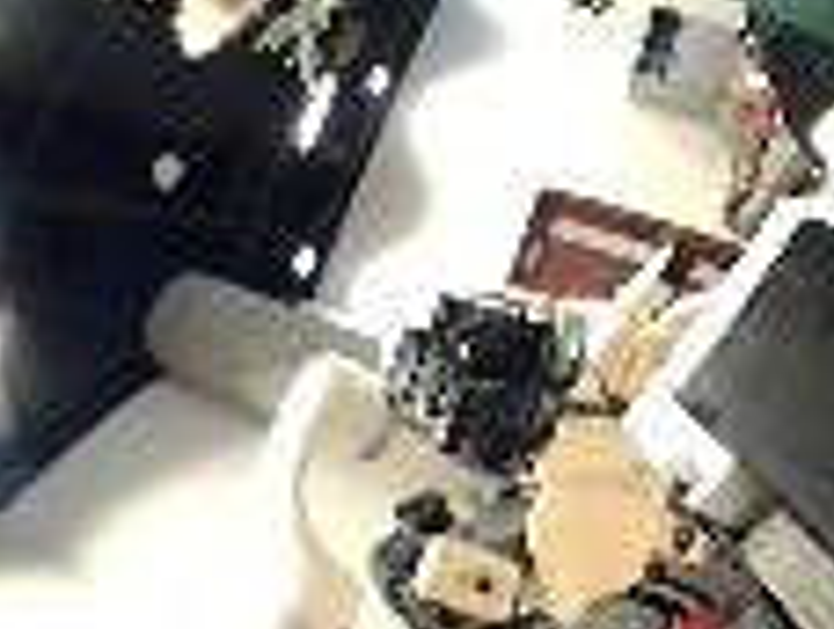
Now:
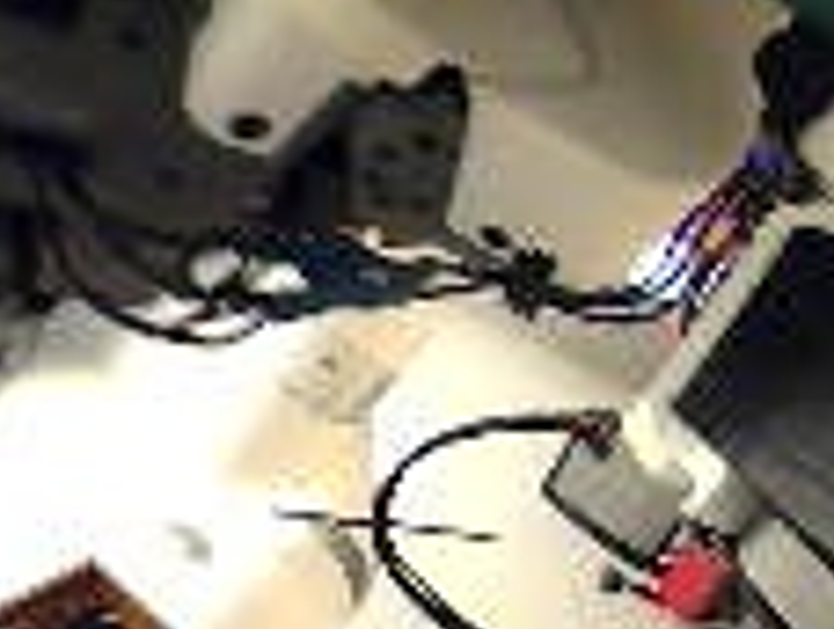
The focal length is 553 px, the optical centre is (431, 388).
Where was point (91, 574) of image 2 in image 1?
out of view
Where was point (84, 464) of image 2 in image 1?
out of view
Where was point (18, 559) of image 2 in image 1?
out of view
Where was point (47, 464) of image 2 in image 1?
out of view
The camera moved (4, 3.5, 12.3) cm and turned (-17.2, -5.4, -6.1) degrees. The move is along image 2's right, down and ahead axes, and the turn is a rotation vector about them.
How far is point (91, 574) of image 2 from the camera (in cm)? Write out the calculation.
Same point in image 1: out of view, so can't triangulate
Depth by eye ≈ 169.9 cm
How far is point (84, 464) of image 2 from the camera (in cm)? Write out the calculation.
Same point in image 1: out of view, so can't triangulate
Depth by eye ≈ 201.5 cm
